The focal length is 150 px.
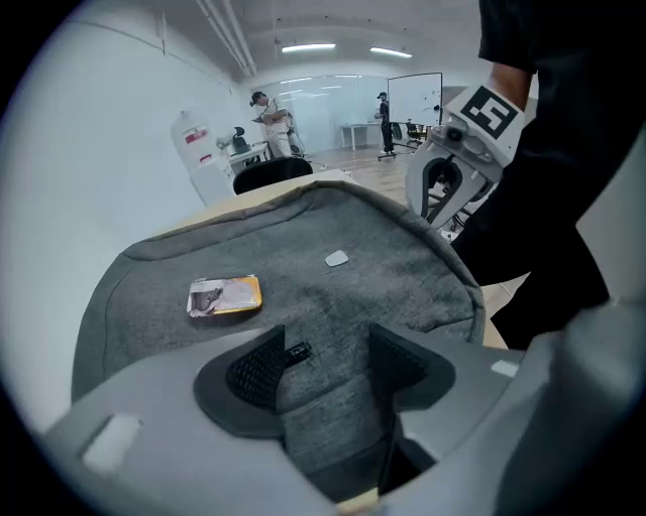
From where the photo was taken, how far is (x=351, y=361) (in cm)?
10.5

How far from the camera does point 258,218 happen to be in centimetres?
22.5

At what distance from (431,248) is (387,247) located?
0.05 meters

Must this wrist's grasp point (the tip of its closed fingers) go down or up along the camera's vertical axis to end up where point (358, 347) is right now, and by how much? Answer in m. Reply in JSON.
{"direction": "down", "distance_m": 0.023}

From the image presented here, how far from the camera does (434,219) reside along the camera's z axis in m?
0.15

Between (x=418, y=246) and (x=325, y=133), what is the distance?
5176mm

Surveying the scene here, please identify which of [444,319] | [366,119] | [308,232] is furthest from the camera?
[366,119]

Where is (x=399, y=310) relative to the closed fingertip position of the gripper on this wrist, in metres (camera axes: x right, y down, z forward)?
(0.057, -0.004, 0.012)

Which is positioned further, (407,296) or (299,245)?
(299,245)

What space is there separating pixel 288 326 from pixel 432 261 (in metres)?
0.15

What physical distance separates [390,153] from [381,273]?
4.12 meters

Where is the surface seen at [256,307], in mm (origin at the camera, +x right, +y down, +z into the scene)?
(-62, 48, 127)

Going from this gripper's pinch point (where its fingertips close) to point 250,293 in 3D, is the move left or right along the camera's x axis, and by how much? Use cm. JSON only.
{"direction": "left", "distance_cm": 7.8}

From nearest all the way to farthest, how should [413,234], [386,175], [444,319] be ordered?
1. [444,319]
2. [413,234]
3. [386,175]

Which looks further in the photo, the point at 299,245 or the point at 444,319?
the point at 299,245

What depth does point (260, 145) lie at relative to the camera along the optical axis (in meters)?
1.91

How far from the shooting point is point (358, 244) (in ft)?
0.56

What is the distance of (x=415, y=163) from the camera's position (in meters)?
0.16

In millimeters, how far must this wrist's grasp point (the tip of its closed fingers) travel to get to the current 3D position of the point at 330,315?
10

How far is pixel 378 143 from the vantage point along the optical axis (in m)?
4.04

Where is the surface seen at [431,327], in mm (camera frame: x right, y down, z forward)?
(82, 56, 97)

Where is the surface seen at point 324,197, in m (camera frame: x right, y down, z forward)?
(-0.002, -0.090, 0.226)

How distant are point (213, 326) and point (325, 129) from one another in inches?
207.21

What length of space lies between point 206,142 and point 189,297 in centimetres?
146.8

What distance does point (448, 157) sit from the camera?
13.6cm

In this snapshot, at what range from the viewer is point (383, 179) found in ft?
7.57

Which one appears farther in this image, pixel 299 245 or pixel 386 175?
pixel 386 175
